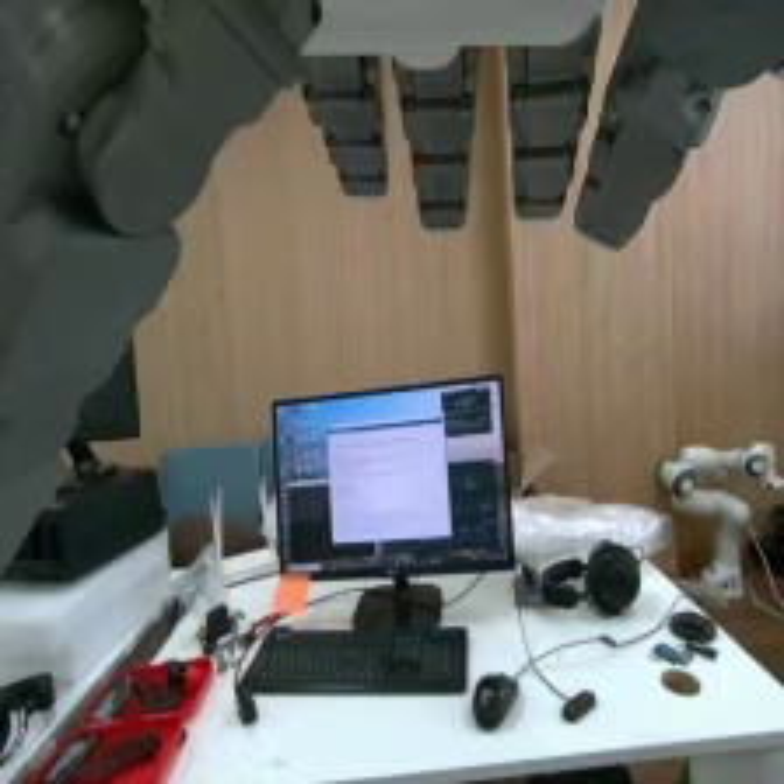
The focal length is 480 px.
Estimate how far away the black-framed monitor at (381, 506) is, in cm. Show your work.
Physical span ≈ 52.9 cm
Endpoints: (278, 513), (508, 498)
Span in the image = sqrt((508 - 278)^2 + (513 - 498)^2) = 230 px
Distance = focal length * physical span / span in the image = 480 * 52.9 / 230 = 110.4 cm
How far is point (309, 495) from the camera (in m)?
1.116
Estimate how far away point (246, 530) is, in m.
2.472
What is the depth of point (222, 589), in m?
1.193
